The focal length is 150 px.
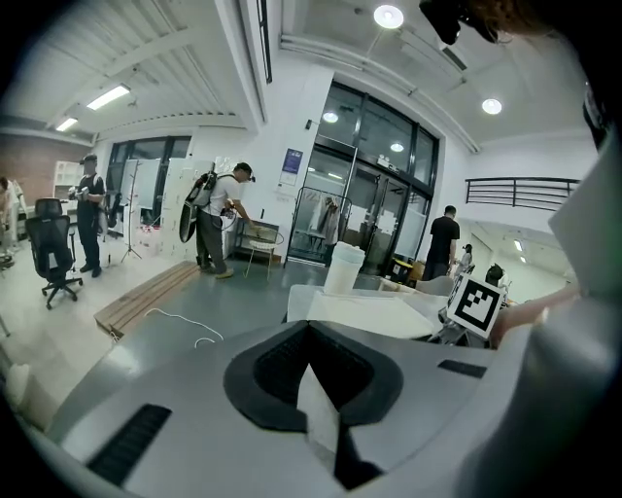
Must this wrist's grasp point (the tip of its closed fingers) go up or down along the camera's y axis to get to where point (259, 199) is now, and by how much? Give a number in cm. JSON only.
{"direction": "up", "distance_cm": 92.6}

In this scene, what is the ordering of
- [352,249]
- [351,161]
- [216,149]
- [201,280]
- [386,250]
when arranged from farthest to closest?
[386,250]
[351,161]
[216,149]
[201,280]
[352,249]

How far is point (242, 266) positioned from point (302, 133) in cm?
258.6

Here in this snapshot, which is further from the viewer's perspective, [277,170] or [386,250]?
[386,250]

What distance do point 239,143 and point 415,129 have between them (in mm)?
4304

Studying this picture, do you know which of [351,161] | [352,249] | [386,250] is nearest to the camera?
[352,249]

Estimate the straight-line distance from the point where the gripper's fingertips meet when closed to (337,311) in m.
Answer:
0.176

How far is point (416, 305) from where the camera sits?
1.712 ft

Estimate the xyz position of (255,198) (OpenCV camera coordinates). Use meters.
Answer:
(-0.904, -0.888, 2.426)

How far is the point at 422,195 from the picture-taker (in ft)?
10.284

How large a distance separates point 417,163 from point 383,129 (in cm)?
126.0

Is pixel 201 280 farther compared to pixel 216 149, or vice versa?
pixel 216 149

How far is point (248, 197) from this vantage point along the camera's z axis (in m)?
2.404

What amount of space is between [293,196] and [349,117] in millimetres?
2293

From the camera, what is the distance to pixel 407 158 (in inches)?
114.15

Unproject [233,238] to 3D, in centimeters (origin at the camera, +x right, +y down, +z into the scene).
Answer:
(-121.8, -17.5, 230.2)

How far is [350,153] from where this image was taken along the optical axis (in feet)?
8.575

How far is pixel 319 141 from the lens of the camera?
2481 mm

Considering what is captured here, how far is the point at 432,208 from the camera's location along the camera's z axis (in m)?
3.052

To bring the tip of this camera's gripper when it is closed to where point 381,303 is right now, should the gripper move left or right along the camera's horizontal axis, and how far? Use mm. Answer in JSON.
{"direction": "right", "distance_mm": 168}

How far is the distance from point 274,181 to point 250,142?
86.4 centimetres

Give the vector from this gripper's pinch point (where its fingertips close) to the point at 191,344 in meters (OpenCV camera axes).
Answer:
(-0.870, 0.669, 0.705)

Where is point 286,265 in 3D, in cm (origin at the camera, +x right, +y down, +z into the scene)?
(-38.5, 30.2, 274.9)

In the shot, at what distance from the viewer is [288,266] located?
8.907ft

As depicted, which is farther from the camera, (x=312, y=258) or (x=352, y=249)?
(x=312, y=258)

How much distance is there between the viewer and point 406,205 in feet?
10.050

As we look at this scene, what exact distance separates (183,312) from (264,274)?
1250 mm
